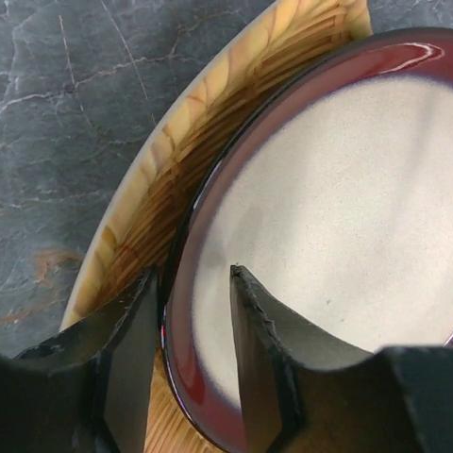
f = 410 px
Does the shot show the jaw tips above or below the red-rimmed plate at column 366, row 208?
below
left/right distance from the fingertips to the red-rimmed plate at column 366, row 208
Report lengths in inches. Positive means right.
3.0
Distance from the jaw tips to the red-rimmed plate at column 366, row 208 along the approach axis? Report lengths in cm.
4.0
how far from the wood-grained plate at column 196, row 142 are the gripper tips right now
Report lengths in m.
0.048
